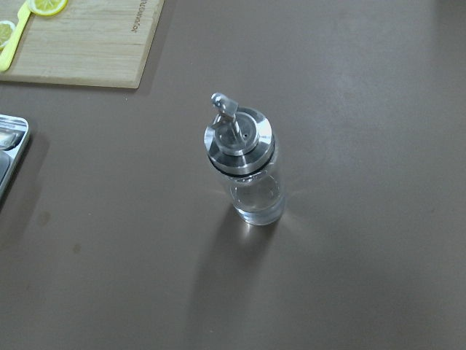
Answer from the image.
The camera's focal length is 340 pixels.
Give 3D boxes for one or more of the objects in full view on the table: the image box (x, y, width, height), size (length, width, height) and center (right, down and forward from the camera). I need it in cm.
glass oil dispenser bottle: [204, 93, 81, 132]; [5.6, 5.0, 20.6]; [1.6, 0.1, 30.1] cm

